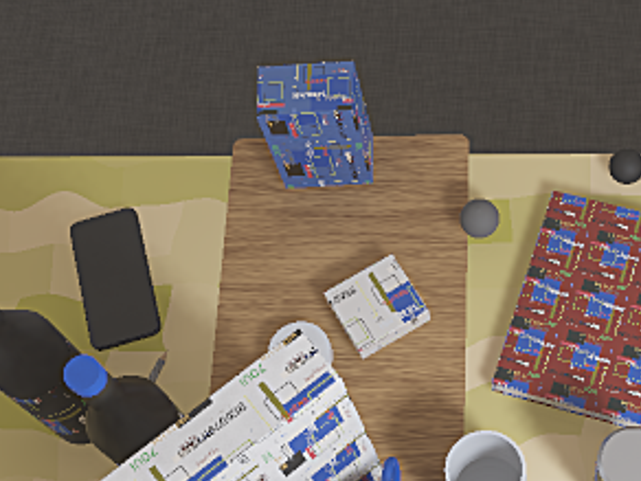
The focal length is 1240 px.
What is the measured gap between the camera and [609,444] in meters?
1.096

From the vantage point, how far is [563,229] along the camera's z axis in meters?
1.305

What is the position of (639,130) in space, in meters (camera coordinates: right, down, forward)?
(0.591, -0.205, 2.269)

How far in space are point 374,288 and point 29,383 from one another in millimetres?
363

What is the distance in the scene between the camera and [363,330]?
1.288m

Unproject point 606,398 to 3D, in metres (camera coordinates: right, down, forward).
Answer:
(0.287, 0.158, 1.217)

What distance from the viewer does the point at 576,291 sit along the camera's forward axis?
4.174 ft

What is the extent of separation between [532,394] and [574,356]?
5.9cm

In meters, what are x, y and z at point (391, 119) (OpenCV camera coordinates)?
(0.137, -0.227, 2.366)

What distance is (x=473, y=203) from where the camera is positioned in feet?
4.315

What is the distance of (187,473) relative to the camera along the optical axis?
0.959m

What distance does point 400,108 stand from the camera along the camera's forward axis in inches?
93.43

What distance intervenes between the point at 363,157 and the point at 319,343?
206 millimetres

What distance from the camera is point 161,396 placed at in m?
1.114

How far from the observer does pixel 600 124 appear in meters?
2.289
